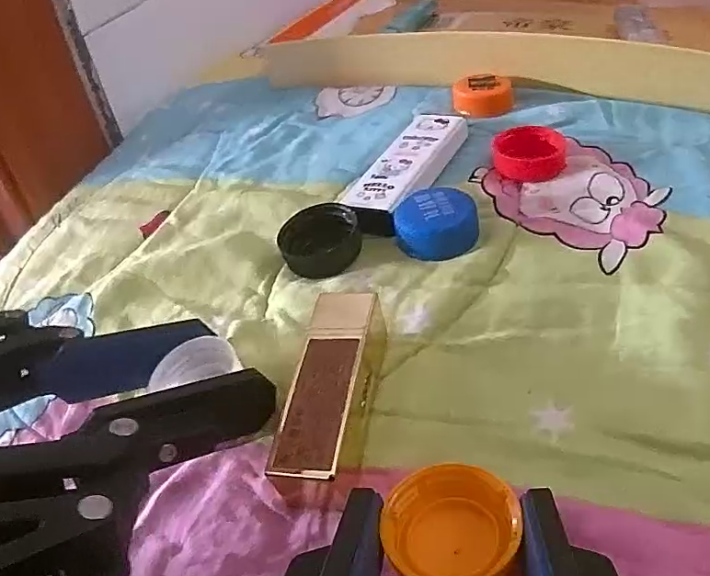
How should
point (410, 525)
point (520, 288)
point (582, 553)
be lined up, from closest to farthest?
point (582, 553) < point (410, 525) < point (520, 288)

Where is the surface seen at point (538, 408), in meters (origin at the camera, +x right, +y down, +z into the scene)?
(0.048, 0.032, 0.142)

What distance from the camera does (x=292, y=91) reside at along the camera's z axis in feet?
1.11

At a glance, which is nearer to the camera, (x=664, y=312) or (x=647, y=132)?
(x=664, y=312)

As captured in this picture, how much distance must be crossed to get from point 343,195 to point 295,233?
0.04 metres

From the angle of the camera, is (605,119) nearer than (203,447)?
No

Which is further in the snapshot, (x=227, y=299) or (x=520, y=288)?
(x=227, y=299)

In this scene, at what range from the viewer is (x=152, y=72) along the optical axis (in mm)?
387

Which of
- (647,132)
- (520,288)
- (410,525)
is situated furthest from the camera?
(647,132)

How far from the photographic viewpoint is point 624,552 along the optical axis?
107mm

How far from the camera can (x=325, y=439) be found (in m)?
0.13

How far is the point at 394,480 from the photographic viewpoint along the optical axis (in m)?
0.14

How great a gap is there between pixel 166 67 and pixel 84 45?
8.0cm

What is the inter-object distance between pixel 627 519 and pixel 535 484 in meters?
0.02

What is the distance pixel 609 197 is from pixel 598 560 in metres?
0.16

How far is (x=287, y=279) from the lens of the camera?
20.6 centimetres

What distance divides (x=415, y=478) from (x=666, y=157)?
7.40 inches

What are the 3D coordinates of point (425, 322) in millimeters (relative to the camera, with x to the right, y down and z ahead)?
(22, 11, 174)

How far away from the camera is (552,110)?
0.26 meters

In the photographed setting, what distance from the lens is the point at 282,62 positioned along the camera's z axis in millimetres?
329

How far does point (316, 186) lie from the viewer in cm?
25.1

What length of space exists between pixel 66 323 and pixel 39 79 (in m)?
0.19

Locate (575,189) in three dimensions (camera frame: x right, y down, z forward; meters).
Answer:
(0.085, -0.040, 0.209)
